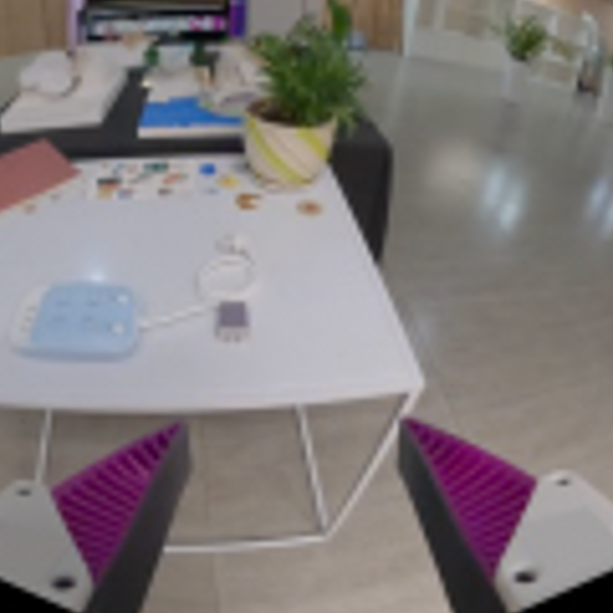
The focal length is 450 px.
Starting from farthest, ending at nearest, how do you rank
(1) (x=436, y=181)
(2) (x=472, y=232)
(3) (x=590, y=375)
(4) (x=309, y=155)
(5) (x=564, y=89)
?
1. (5) (x=564, y=89)
2. (1) (x=436, y=181)
3. (2) (x=472, y=232)
4. (3) (x=590, y=375)
5. (4) (x=309, y=155)

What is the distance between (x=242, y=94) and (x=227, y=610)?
1378mm

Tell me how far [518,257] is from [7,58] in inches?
258.07

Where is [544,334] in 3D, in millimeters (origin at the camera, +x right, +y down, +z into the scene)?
(1088, 152, 1846)

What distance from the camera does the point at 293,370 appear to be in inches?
21.90

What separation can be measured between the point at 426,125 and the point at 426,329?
8.230 feet

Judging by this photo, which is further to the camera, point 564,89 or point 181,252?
point 564,89

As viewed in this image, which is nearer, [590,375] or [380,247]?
[380,247]

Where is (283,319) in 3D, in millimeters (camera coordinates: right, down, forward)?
(-31, 18, 616)

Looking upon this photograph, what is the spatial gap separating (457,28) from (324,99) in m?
6.189

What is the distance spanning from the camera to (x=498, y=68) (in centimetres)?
572.7

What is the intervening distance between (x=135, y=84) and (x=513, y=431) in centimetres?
184.1

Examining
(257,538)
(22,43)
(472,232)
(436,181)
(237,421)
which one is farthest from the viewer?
(22,43)

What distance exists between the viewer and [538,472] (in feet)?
4.398

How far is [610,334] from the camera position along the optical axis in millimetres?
1884

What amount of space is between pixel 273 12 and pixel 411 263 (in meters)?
2.695

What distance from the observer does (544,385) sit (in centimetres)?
163.1

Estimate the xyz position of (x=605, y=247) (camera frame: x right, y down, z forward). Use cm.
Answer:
(201.7, -33.8, 249.8)

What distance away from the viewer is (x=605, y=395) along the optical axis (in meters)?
1.602

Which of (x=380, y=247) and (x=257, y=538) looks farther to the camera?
(x=380, y=247)

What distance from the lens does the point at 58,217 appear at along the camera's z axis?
72.1cm

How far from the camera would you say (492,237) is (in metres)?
2.379

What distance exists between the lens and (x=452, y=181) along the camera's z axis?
9.289ft
